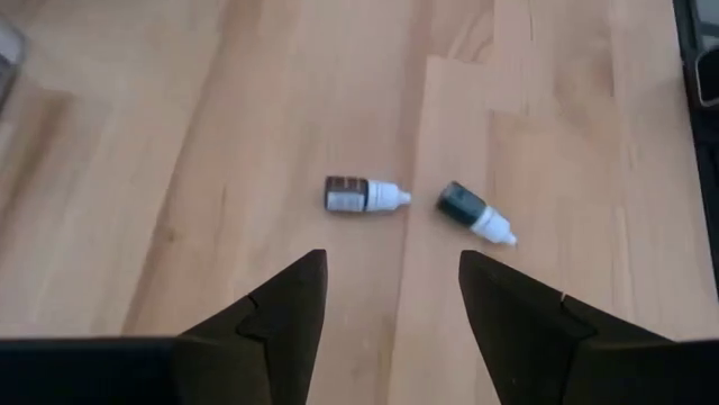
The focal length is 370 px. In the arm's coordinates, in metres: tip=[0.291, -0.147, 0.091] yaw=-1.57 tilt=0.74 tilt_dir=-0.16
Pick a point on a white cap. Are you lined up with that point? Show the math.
White cap: at (492, 226)
Where the gripper would land if lowered vertically: (355, 306)
Gap right in the image ≈ 0.077 m
Gap up in the image ≈ 0.044 m
Image right, in the arm's axes = (cos(yaw), sin(yaw)) = (cos(-1.57), sin(-1.57)) = (0.001, -1.000)
Image up, in the arm's axes = (-sin(yaw), cos(yaw)) = (1.000, 0.001)
Move = gap right × image right + gap up × image up = 0.077 × (0.001, -1.000) + 0.044 × (1.000, 0.001) = (0.044, -0.077) m
Target = tip + move = (0.291, -0.147) + (0.044, -0.077) = (0.335, -0.224) m
Length of the move = √(0.044² + (-0.077)²) = 0.089 m
Lined up (within 0.02 m)? 0.089 ≥ 0.02, so no
